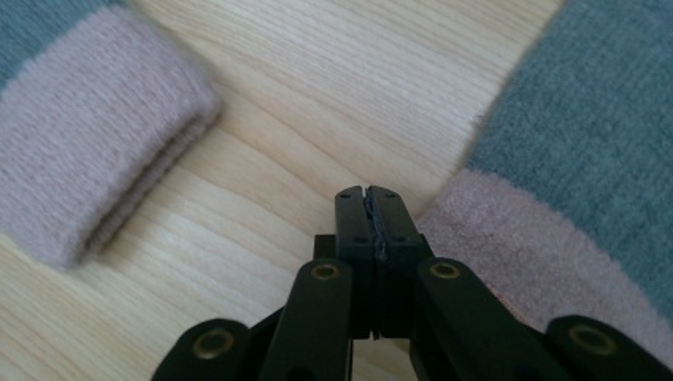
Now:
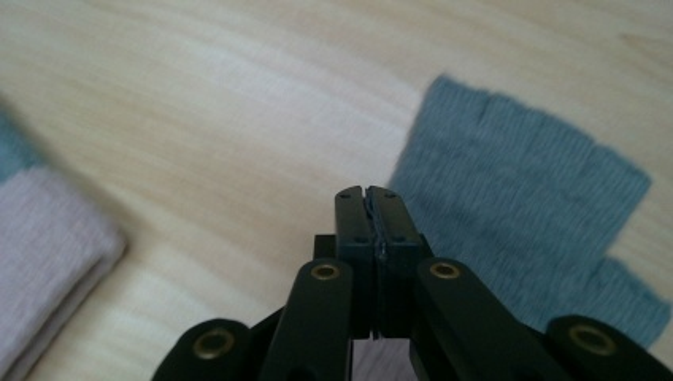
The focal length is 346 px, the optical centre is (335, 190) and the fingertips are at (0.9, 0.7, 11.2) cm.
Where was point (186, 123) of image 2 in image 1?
out of view
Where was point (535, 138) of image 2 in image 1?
out of view
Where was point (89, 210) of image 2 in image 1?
[183, 59]
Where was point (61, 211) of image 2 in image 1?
[152, 55]
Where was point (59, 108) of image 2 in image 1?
out of view
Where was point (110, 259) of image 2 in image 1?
[205, 120]
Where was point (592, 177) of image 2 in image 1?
out of view
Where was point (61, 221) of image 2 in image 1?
[153, 65]
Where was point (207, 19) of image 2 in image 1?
out of view
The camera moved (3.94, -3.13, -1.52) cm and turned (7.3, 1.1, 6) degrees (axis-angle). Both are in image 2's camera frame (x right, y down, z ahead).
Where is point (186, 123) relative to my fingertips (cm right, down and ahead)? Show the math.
Same point in image 1: out of view, so can't triangulate
Depth by eye ≈ 15.3 cm
Right of the camera = (x - centre x) * depth / focal length = (186 - 335) * 15.3 / 346 = -6.6 cm
Down from the camera = (y - centre y) * depth / focal length = (123 - 190) * 15.3 / 346 = -3.0 cm
From the fingertips = (right, down, depth) - fingertips = (-6.6, -3.0, 15.3) - (0.9, 0.7, 11.2) = (-7.5, -3.7, 4.1) cm
Is that point where the fingertips would close? no
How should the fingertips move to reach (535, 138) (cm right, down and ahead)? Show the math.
Same point in image 1: out of view, so can't triangulate
Depth by eye ≈ 14.2 cm
Right of the camera = (x - centre x) * depth / focal length = (535 - 335) * 14.2 / 346 = 8.2 cm
Down from the camera = (y - centre y) * depth / focal length = (138 - 190) * 14.2 / 346 = -2.1 cm
From the fingertips = (right, down, depth) - fingertips = (8.2, -2.1, 14.2) - (0.9, 0.7, 11.2) = (7.3, -2.8, 3.0) cm
Is that point where the fingertips would close? no
